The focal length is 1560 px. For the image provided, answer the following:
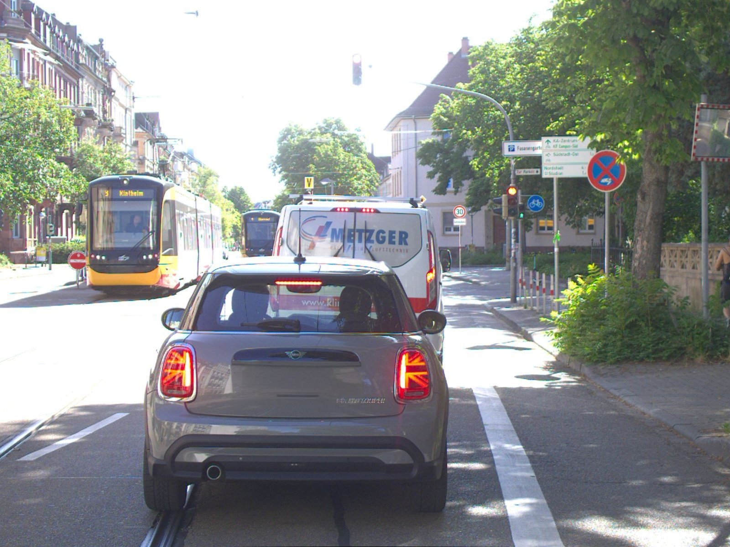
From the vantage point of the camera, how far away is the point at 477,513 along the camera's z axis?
8.97 meters

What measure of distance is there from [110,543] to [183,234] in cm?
3668

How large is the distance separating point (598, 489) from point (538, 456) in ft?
4.86

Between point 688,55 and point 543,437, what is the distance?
831 centimetres

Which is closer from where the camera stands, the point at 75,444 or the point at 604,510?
the point at 604,510

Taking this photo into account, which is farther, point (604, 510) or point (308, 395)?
point (604, 510)

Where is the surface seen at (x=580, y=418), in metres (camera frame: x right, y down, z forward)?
(1.99, 1.33, 14.48)

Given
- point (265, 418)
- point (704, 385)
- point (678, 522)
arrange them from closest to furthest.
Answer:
point (265, 418) → point (678, 522) → point (704, 385)

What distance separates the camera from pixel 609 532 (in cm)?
860

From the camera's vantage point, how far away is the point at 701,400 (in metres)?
15.9

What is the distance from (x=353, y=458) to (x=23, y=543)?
1762 millimetres

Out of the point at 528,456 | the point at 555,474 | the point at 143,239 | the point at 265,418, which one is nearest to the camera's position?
the point at 265,418

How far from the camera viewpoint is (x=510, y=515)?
8976mm

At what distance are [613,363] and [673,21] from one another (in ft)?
15.4

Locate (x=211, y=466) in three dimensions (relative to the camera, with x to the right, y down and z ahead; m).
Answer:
(-0.81, 1.01, 8.24)

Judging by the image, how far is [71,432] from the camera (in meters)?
12.6

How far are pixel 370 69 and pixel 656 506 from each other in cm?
3186

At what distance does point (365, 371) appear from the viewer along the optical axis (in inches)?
329

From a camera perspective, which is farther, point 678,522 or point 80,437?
point 80,437

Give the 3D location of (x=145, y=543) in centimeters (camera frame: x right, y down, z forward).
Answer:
(-113, 137, 801)

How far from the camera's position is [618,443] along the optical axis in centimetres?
1276

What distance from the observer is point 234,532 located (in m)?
8.39

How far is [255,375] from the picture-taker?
8369mm
